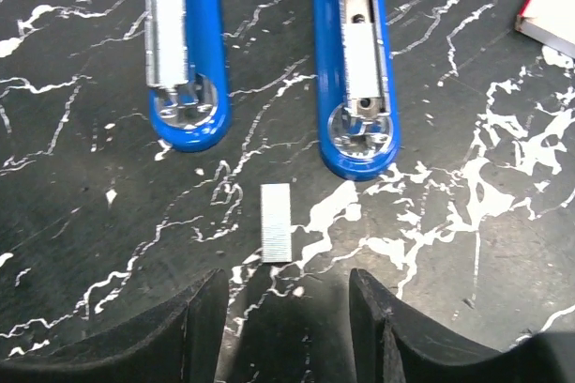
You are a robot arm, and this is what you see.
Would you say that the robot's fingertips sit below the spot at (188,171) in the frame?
Yes.

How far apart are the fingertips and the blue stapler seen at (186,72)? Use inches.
3.7 inches.

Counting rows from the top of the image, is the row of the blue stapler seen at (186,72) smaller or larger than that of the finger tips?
Smaller.

